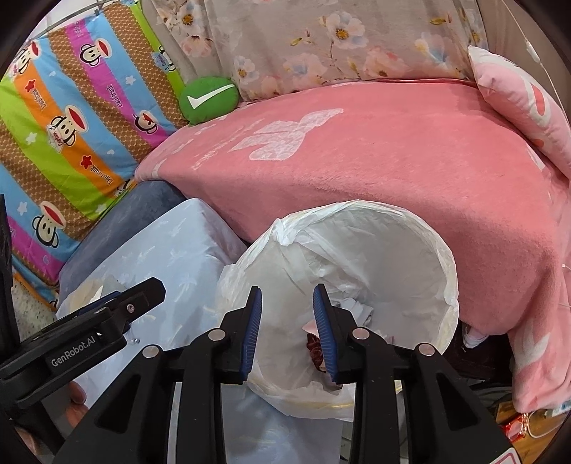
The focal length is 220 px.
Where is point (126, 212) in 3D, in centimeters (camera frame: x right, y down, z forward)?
(-65.5, -11.3, 72.5)

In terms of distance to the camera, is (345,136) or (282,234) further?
(345,136)

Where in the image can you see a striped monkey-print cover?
(64, 124)

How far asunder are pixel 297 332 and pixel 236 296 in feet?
0.56

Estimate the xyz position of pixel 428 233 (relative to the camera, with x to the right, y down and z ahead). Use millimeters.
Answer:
(155, -7, 208)

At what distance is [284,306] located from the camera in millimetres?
348

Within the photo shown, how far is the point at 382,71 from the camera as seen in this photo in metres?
0.61

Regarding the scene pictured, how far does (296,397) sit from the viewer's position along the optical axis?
14.2 centimetres

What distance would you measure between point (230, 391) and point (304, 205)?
0.29m

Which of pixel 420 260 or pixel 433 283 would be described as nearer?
pixel 433 283

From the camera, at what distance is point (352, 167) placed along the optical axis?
29.8 centimetres

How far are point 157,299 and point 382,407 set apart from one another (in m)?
0.14

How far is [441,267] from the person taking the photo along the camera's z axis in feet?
0.60

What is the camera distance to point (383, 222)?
268mm

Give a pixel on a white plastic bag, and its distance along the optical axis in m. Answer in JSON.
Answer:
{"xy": [385, 242], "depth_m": 0.286}

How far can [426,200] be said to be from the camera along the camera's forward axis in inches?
8.86

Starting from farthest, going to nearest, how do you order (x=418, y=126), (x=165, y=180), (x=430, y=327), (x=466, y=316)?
(x=165, y=180) → (x=418, y=126) → (x=466, y=316) → (x=430, y=327)

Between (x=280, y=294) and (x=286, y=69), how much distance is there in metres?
0.99

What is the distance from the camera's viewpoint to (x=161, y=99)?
91.2 cm
